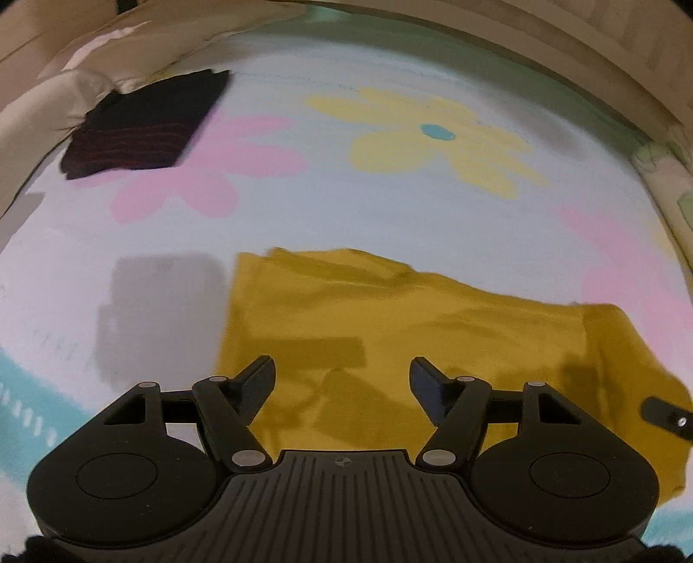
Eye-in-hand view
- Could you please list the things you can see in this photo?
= I can see a mustard-yellow cloth item, a folded dark cloth, some beige fabric at the upper left, a floral-printed sheet and the black gripper.
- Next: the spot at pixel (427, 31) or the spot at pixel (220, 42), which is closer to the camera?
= spot at pixel (220, 42)
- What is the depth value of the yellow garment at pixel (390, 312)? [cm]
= 23.5
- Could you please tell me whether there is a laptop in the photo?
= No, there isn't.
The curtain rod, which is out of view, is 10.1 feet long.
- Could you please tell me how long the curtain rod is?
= The curtain rod is 10.1 feet long.
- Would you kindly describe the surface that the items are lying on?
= They are lying on a pale fabric surface printed with large pastel flowers.
